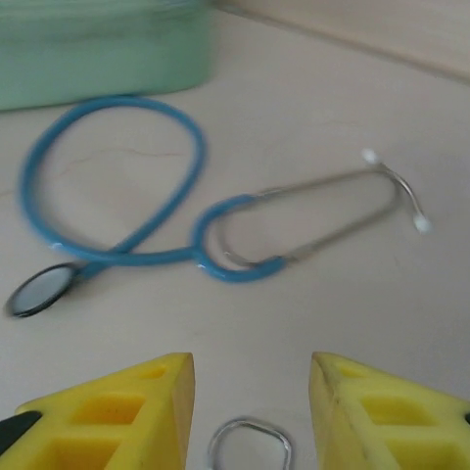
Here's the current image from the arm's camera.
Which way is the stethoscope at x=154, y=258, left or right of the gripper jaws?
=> left
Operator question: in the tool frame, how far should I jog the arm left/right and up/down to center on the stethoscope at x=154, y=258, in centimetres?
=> left: 6.6 cm, down: 6.0 cm
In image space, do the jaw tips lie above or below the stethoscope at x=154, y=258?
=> below
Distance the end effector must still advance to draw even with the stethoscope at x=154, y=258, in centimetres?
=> 15.7 cm
